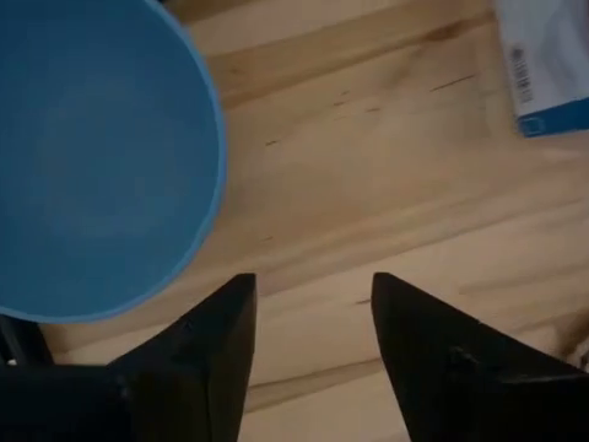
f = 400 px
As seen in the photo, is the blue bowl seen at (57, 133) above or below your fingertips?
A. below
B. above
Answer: B
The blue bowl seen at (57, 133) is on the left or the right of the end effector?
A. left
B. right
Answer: A
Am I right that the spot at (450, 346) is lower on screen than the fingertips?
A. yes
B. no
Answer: A
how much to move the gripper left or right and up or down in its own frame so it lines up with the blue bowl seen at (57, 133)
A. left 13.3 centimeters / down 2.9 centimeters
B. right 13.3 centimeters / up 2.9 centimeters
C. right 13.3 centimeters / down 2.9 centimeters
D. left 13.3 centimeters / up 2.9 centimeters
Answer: D
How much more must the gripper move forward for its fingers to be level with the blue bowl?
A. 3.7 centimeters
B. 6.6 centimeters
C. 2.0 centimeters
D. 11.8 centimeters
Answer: D
